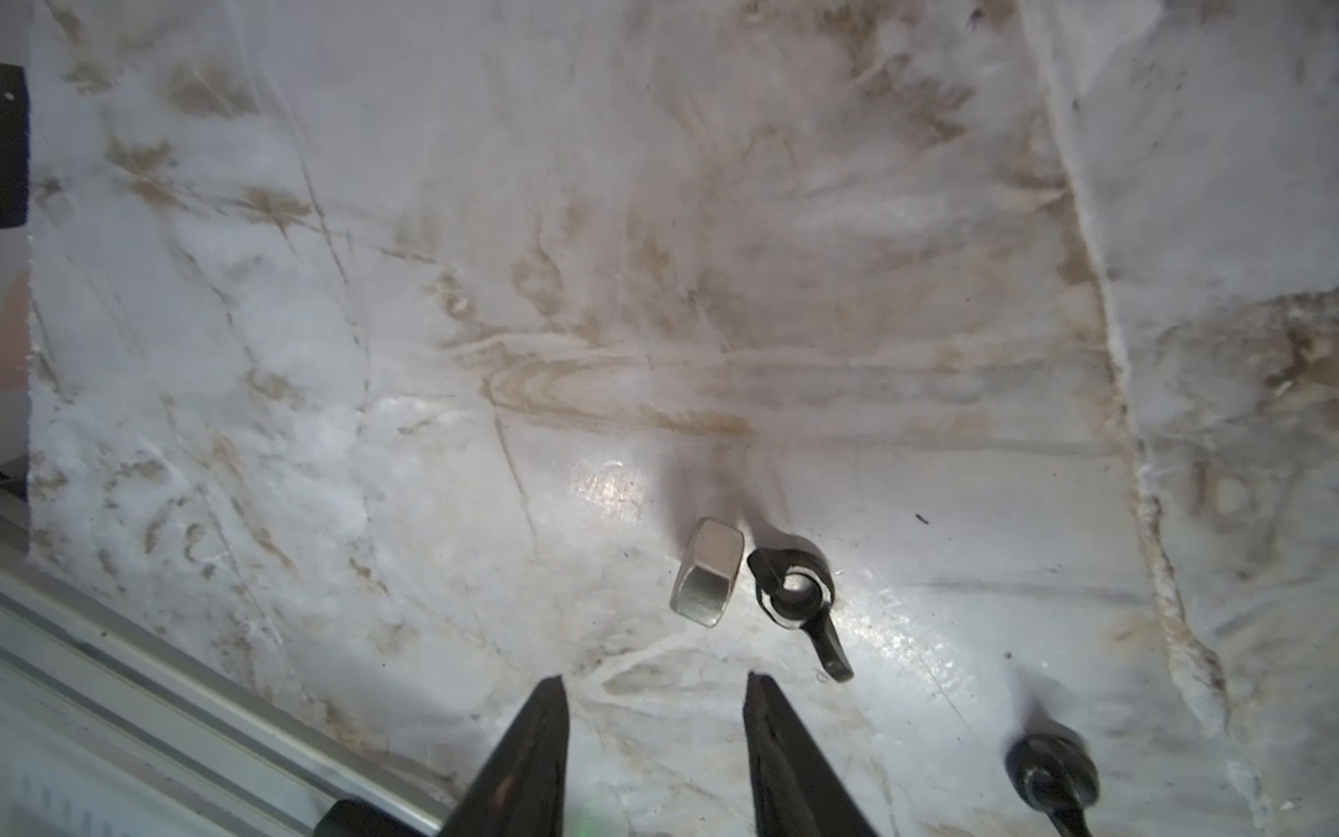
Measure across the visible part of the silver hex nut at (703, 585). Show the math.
Actual span ~ 2.5 cm
Edges: (692, 621), (724, 524)
Span in pixels = sqrt((724 - 692)**2 + (621 - 524)**2) = 102 px
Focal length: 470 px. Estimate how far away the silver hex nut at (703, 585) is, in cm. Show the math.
Depth = focal length * actual span / span in pixels = 470 * 2.5 / 102 = 11.5 cm
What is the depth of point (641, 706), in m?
0.154
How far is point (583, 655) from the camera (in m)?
0.153
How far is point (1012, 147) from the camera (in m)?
0.102
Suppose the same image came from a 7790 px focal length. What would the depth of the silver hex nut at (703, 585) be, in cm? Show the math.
Depth = focal length * actual span / span in pixels = 7790 * 2.5 / 102 = 190.9 cm
